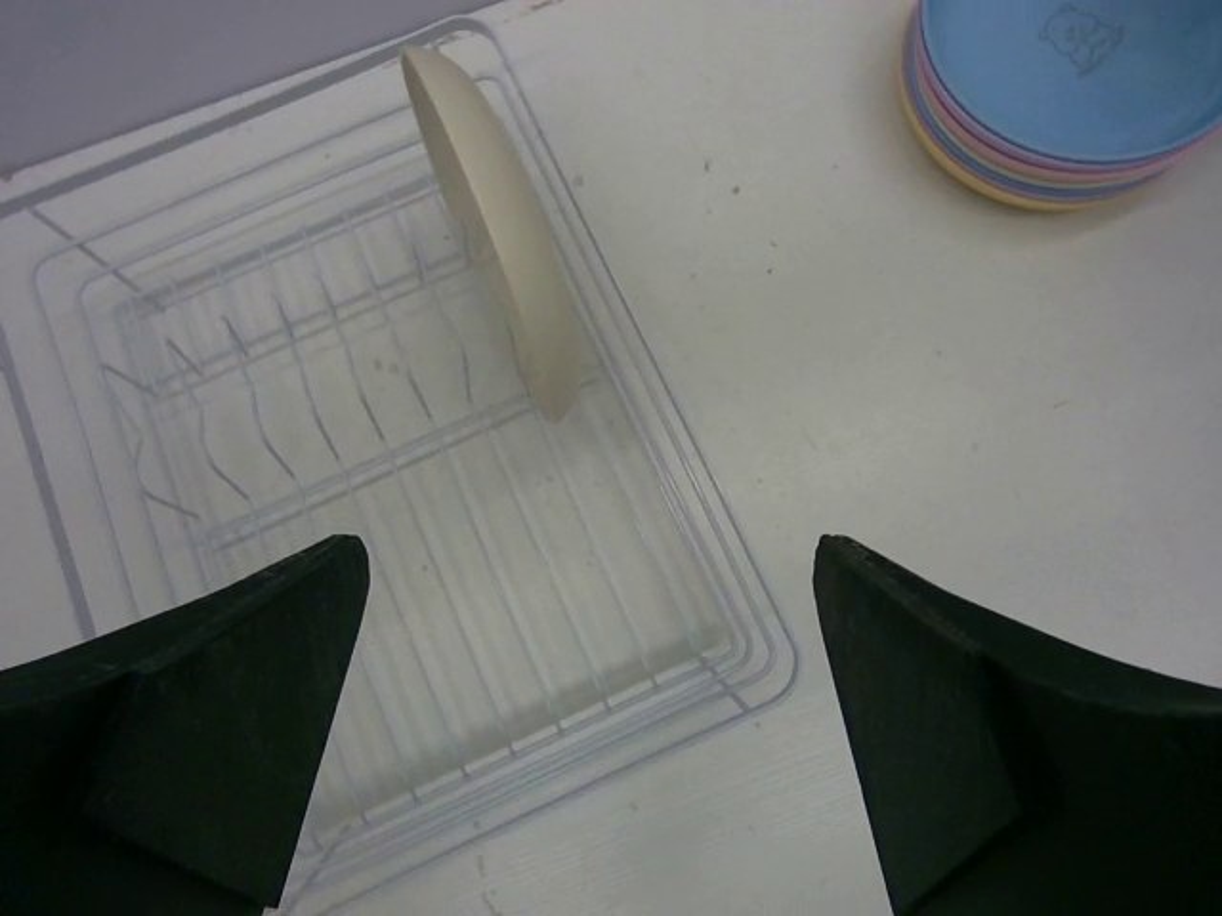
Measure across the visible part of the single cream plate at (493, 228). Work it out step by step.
Physical span ≈ 16.9 cm
Edges: (432, 50), (572, 401)
Apparent span = √((572 − 432)² + (401 − 50)²) = 378 px
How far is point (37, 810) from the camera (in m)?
0.066
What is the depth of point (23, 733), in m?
0.065
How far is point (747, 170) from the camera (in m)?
0.507
